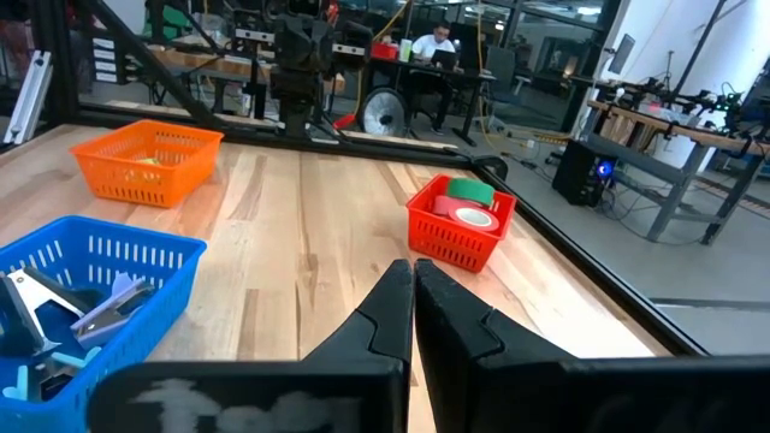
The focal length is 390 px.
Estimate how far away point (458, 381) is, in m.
0.069
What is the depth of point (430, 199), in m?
0.524
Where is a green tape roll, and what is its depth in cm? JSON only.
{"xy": [472, 190], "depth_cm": 52.6}
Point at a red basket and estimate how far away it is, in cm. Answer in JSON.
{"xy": [461, 245], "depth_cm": 45.2}
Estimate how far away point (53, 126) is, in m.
0.615
